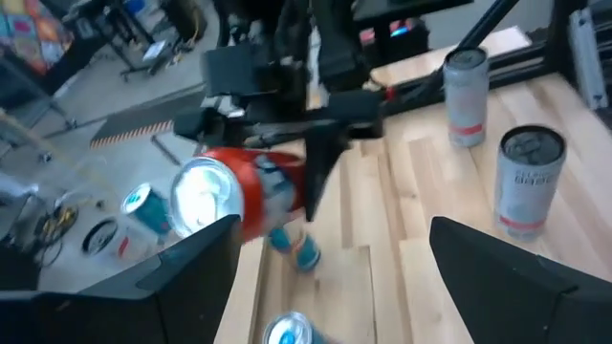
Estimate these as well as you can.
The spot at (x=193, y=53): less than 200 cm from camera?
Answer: no
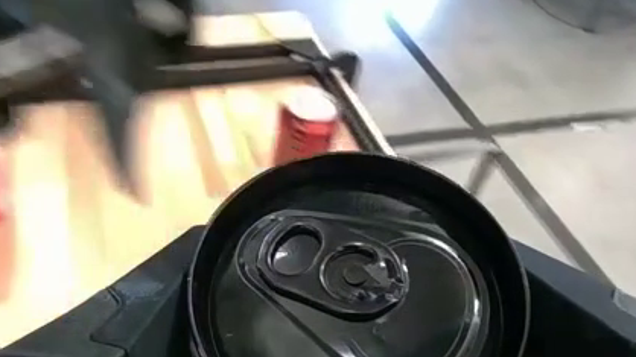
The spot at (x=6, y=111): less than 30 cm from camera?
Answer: yes
